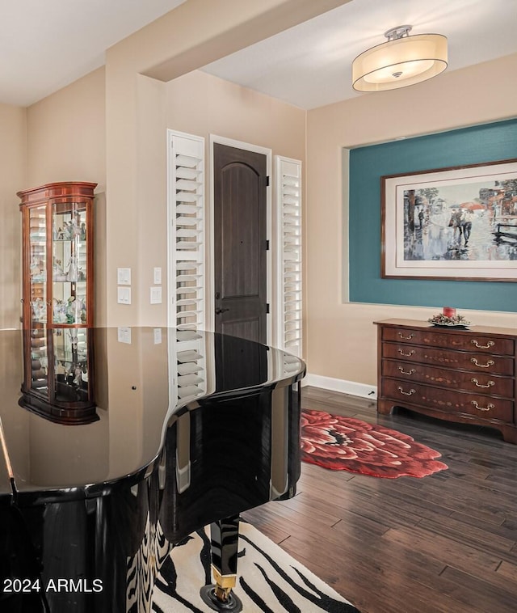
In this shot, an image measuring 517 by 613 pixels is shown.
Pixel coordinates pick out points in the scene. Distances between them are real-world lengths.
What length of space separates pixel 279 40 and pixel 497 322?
274 centimetres

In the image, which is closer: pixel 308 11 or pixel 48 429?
pixel 48 429

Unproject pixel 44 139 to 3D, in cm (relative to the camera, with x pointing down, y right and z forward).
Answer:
(-162, -209, 489)

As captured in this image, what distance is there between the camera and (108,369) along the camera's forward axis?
81.7 inches

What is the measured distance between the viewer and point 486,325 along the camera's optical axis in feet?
13.5

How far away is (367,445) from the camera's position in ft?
11.8

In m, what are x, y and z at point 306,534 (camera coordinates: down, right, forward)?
(1.10, 0.23, 2.41)

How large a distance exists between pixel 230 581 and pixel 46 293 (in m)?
3.30

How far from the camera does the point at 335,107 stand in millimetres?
4953

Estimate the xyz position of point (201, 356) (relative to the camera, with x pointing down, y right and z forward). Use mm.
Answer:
(228, -261, 2301)

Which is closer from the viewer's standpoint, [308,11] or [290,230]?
[308,11]

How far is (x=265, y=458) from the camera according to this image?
1.60m

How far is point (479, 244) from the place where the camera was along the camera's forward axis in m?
4.22

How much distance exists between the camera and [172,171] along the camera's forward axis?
393cm

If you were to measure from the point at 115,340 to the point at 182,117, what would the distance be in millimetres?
2139

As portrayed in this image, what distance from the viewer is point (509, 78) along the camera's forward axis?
388 centimetres

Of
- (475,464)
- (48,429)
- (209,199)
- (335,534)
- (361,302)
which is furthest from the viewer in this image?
(361,302)

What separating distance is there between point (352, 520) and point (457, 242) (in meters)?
2.73

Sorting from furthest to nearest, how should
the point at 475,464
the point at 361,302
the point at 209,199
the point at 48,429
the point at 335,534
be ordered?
the point at 361,302 → the point at 209,199 → the point at 475,464 → the point at 335,534 → the point at 48,429

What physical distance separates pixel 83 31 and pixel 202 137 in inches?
45.4

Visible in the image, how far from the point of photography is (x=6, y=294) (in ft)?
16.3

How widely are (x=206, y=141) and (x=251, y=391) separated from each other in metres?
3.16

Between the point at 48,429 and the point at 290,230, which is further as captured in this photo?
the point at 290,230
